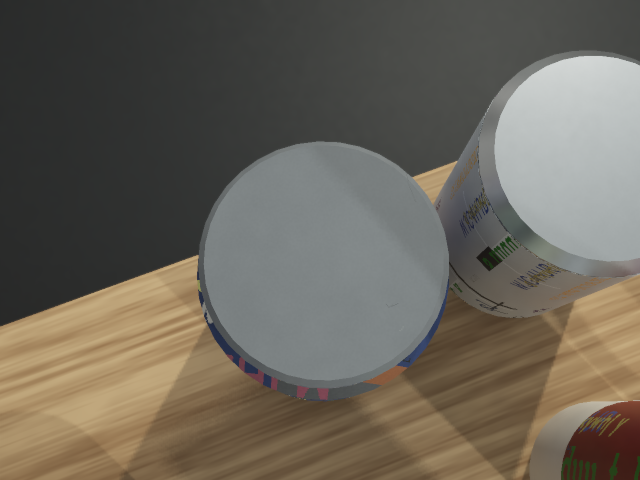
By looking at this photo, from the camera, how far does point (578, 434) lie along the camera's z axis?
0.261 meters

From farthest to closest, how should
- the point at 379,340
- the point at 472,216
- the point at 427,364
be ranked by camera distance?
the point at 427,364, the point at 472,216, the point at 379,340

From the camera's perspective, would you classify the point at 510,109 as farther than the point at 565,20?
No

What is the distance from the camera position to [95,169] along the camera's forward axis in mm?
1025

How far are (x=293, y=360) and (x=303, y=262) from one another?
2.9 centimetres

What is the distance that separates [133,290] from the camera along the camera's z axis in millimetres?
318

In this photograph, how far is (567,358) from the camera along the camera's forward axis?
1.023ft

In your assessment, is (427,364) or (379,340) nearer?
(379,340)

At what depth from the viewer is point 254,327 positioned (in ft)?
0.684

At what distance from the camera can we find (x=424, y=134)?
1.039 meters

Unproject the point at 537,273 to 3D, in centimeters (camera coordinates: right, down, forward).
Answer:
(6.9, 1.1, 22.8)

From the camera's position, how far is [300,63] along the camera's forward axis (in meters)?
1.064

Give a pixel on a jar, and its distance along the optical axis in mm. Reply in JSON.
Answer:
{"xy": [323, 270], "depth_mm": 212}

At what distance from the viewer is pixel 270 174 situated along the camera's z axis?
219 millimetres

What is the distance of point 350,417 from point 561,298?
105mm

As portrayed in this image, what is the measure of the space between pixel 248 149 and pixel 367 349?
0.850 meters

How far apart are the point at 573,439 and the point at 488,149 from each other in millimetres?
118

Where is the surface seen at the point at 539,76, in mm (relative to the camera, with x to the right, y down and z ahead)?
(68, -51, 223)
